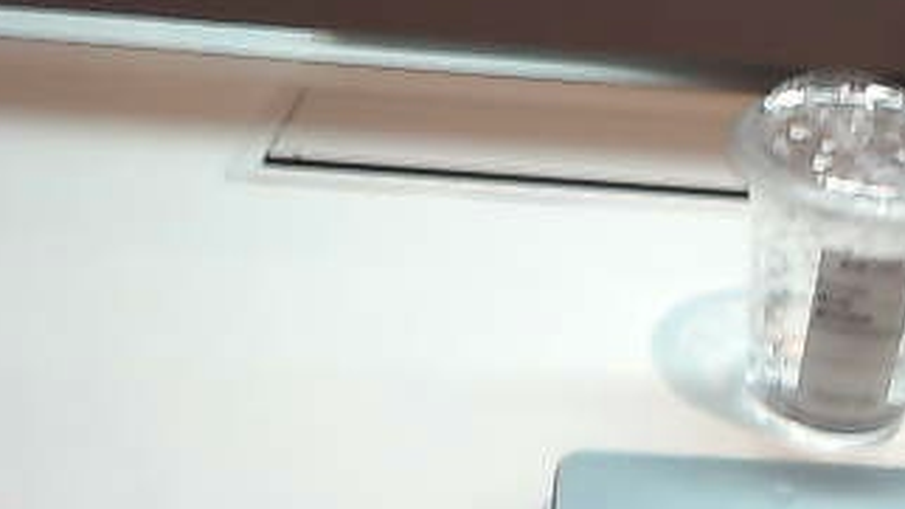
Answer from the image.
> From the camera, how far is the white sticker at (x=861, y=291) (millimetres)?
Its depth is about 412 mm.
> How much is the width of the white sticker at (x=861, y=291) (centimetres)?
3.1 cm
